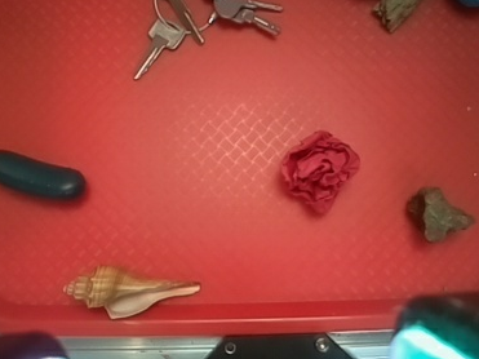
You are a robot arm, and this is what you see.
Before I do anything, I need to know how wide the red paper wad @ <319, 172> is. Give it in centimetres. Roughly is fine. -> My estimate is 4 cm.
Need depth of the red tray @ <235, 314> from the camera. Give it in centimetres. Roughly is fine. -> 28 cm.
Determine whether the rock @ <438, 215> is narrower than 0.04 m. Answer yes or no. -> yes
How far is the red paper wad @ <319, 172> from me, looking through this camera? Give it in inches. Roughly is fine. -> I'd estimate 10 in.
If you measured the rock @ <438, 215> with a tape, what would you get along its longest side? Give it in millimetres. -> About 36 mm, I think.
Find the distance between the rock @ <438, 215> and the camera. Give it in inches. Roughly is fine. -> 11 in, roughly.
